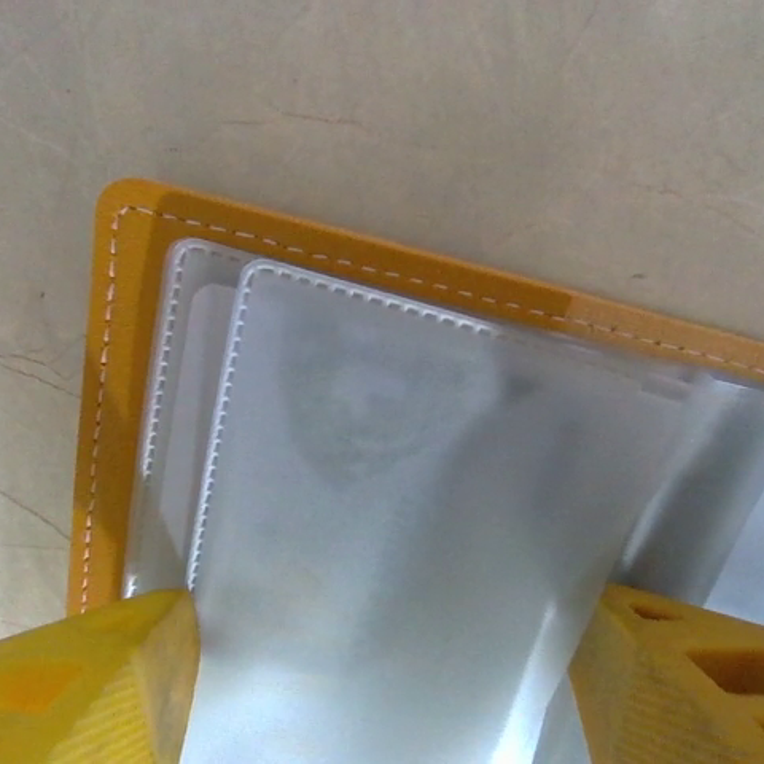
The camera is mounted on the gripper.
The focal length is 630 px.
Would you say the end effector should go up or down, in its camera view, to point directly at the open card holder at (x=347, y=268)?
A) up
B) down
A)
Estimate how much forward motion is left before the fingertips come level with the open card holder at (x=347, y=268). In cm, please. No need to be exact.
1 centimetre
